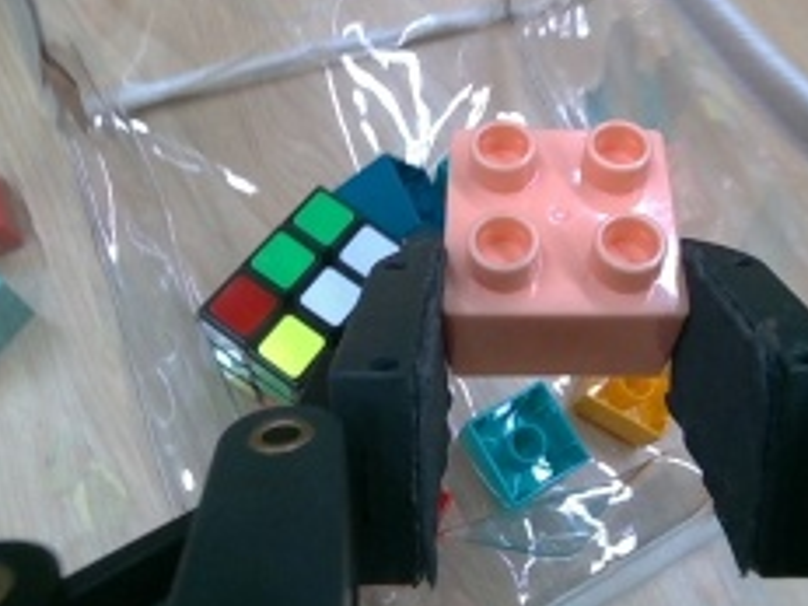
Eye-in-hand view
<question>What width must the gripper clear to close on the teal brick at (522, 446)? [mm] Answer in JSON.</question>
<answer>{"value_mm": 34}</answer>
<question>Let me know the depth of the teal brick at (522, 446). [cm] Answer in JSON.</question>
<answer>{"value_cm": 26.0}</answer>
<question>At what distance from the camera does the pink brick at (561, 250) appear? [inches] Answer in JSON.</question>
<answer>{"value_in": 3.6}</answer>
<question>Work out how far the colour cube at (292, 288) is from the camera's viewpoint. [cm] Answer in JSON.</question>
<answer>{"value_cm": 22.5}</answer>
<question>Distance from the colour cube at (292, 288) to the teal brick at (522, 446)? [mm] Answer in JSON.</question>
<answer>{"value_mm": 95}</answer>
